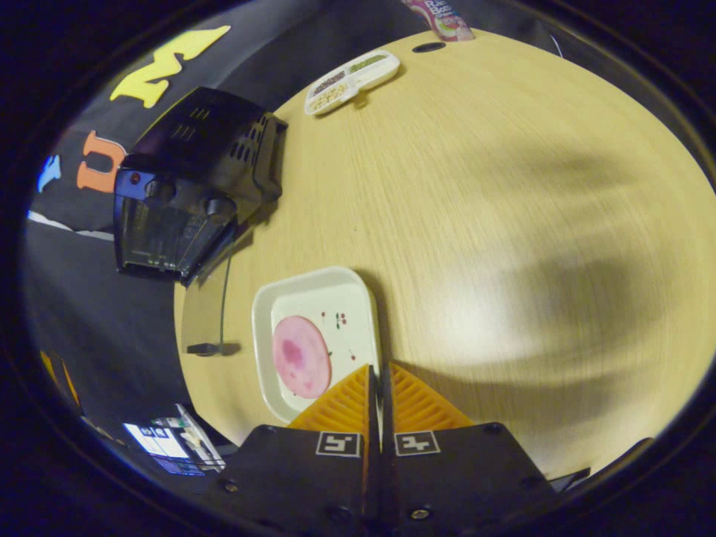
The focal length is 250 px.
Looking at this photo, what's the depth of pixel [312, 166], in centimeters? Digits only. 24
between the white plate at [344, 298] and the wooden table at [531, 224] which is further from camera white plate
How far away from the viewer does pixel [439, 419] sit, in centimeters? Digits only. 8
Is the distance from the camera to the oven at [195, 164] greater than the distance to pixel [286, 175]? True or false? false
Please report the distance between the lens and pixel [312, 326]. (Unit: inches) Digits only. 7
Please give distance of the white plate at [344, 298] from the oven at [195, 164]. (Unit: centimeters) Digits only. 21
